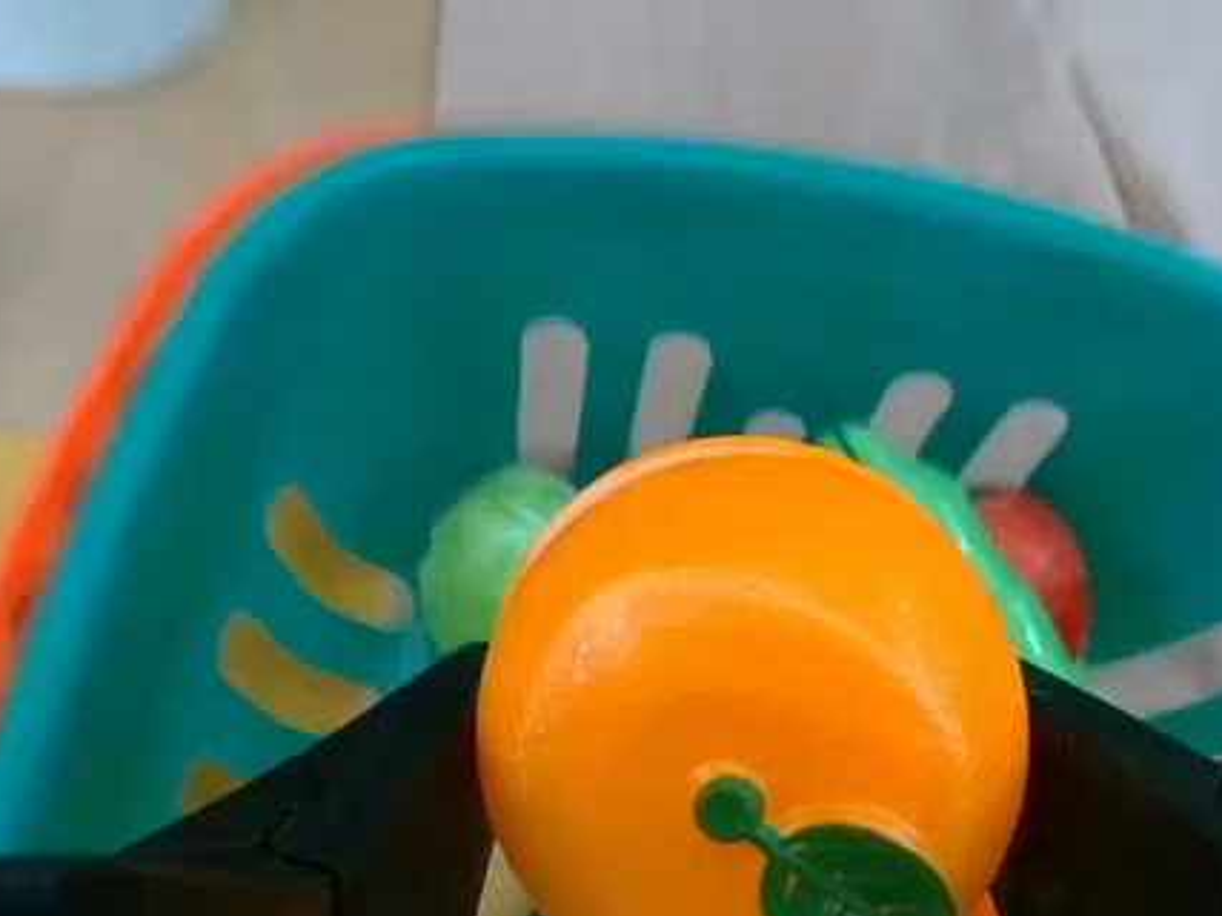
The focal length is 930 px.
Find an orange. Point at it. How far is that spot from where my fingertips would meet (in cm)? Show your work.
Where the fingertips would meet: pixel (735, 688), depth: about 11.0 cm
Orange: pixel (751, 625), depth: about 7.6 cm
Ahead = object depth - fingertip depth = 7.6 - 11.0 = -3.4 cm
Right of the fingertips: about -0.2 cm
Down from the fingertips: about -1.1 cm
Distance = sqrt(ahead^2 + right^2 + down^2) = sqrt((-3.4)^2 + (-0.2)^2 + (-1.1)^2) = 3.6 cm
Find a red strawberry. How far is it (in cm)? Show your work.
Location: (1031, 533)
Edge pixels: (1000, 490), (1089, 619)
Size in pixels = sqrt((1089 - 1000)^2 + (619 - 490)^2) = 157 px
Real size: about 3.4 cm
Distance = focal length * real size / size in pixels = 930 * 3.4 / 157 = 20.1 cm
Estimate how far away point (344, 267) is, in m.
0.162
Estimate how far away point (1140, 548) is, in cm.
21.0
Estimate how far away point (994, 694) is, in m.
0.080
